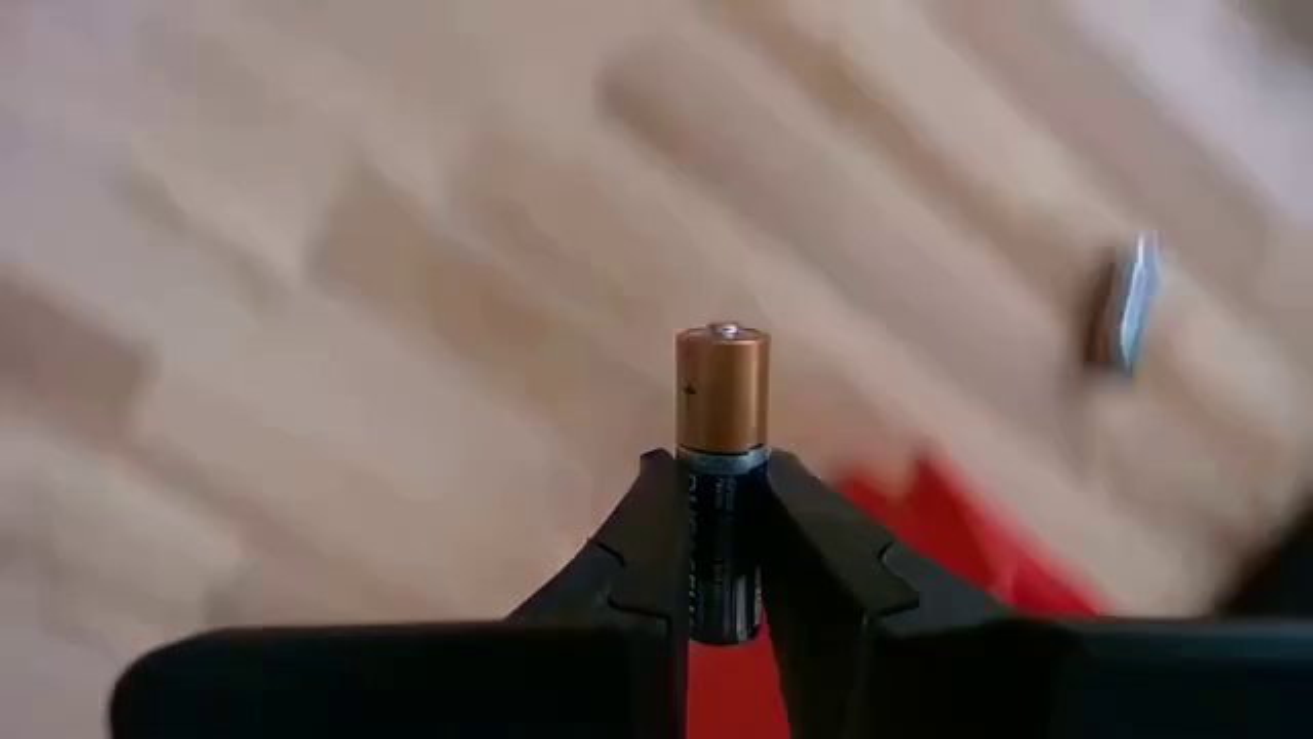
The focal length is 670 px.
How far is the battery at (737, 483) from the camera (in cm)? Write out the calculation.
Physical size ≈ 1.1 cm
Edge pixels: (688, 483), (766, 483)
Size in pixels = 766 - 688 = 78 px
Distance from the camera = focal length · physical size / size in pixels = 670 · 1.1 / 78 = 9.4 cm
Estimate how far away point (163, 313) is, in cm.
19.7
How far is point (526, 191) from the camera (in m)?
0.20
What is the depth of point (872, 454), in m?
0.24
